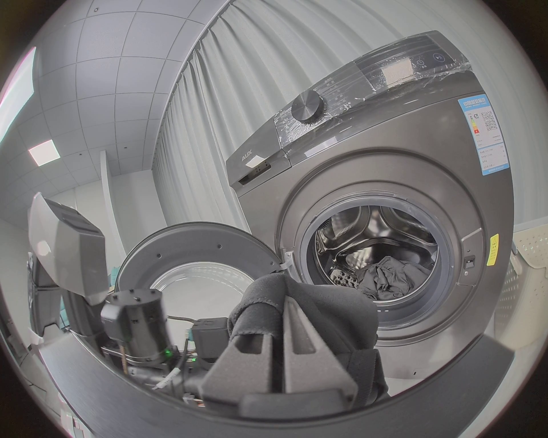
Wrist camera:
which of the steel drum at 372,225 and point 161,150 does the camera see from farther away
point 161,150
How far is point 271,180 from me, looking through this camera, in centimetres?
32.7cm
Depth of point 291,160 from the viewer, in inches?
10.9in
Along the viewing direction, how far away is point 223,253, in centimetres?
30.1cm
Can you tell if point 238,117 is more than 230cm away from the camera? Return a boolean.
false
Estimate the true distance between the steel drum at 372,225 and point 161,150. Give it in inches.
137.4in
